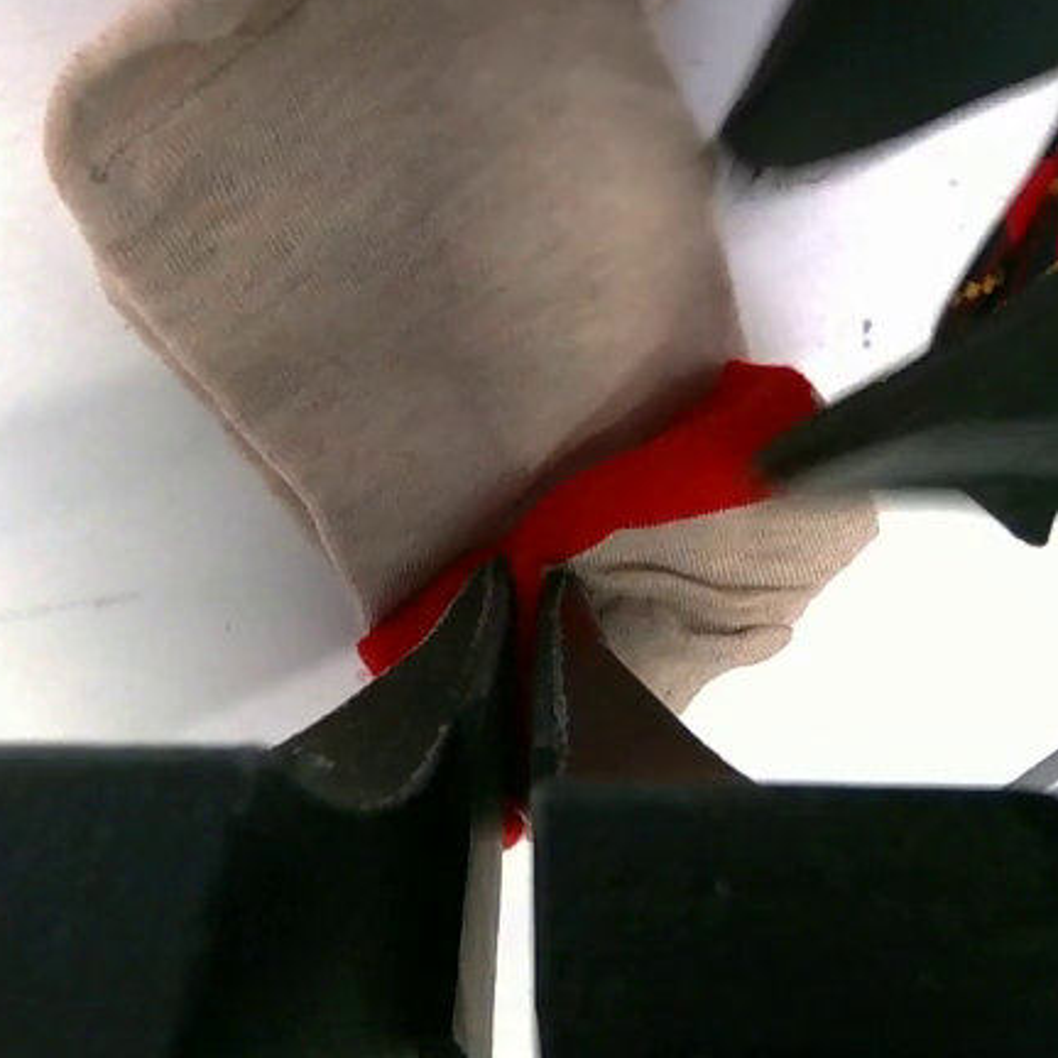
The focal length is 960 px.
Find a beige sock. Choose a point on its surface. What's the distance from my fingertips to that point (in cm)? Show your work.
Where the fingertips would meet: at (533, 590), depth ~ 14.9 cm
Beige sock: at (383, 175), depth ~ 12.5 cm
Ahead = object depth - fingertip depth = 12.5 - 14.9 = -2.4 cm
Right of the fingertips ~ -1.9 cm
Down from the fingertips ~ -5.7 cm
Distance = sqrt(ahead**2 + right**2 + down**2) = sqrt((-2.4)**2 + (-1.9)**2 + (-5.7)**2) = 6.5 cm
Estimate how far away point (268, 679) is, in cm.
15.3
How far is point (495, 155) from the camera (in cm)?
13.2
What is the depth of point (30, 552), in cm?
12.7
